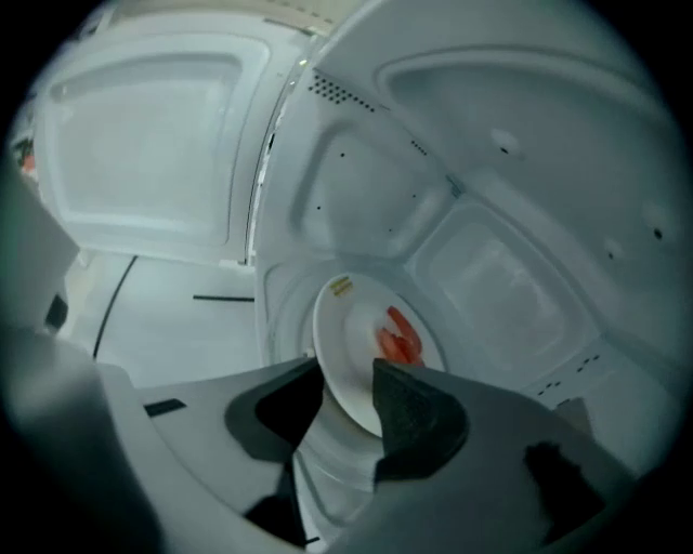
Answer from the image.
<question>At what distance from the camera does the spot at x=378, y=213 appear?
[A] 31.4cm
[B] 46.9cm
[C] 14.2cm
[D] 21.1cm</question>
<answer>[D]</answer>
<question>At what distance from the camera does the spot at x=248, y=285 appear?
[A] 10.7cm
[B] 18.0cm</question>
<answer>[B]</answer>
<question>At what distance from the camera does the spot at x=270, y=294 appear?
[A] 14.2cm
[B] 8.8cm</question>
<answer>[A]</answer>
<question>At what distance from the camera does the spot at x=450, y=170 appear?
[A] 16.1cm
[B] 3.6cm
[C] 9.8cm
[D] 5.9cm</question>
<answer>[A]</answer>
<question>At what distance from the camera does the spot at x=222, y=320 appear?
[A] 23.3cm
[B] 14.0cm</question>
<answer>[B]</answer>
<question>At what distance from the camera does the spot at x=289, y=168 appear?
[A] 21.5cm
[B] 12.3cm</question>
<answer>[B]</answer>
